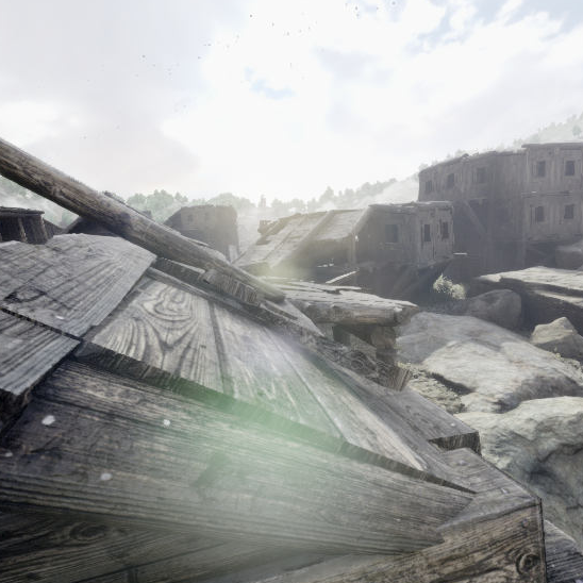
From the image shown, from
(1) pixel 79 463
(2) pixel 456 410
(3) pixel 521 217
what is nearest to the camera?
(1) pixel 79 463

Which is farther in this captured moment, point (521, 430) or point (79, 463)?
point (521, 430)

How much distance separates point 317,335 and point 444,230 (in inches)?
792

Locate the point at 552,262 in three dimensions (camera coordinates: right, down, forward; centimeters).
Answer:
(1730, -185, 2371)

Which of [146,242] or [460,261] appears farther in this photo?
[460,261]

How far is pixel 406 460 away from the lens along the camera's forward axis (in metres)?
1.30

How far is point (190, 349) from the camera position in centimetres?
129

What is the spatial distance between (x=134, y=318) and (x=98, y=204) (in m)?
4.16

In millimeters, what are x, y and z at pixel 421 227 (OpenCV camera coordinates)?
(6518, -3178, 17724)

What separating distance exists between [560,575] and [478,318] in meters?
14.8

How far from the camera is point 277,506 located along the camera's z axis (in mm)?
938

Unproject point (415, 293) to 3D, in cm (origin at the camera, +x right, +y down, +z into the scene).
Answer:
(790, 18, 2231)

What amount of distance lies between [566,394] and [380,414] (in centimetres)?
1027

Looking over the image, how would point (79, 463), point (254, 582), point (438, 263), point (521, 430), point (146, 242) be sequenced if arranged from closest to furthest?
1. point (79, 463)
2. point (254, 582)
3. point (146, 242)
4. point (521, 430)
5. point (438, 263)

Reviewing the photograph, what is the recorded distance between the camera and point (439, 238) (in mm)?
19241

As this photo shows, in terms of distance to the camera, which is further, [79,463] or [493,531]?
[493,531]

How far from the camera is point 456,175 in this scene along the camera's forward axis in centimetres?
2426

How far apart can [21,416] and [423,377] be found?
36.5 ft

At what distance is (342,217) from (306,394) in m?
18.7

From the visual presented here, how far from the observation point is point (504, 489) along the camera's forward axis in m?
1.36

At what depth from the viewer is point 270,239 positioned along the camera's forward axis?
21.5m

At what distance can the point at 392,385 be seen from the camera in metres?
1.84

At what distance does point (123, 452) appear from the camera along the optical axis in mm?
791
